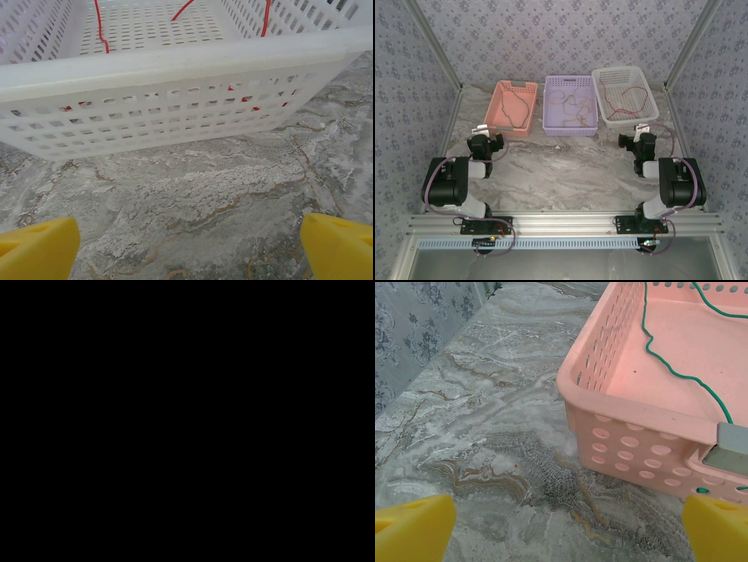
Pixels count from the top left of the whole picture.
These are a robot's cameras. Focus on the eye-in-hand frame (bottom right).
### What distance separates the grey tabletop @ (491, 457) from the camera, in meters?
0.174

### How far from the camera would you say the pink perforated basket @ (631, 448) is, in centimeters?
11.3

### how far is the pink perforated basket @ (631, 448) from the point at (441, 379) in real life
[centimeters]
20.9

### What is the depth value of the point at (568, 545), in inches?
5.3

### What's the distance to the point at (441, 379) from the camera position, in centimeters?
23.5

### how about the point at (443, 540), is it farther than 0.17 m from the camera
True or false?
false

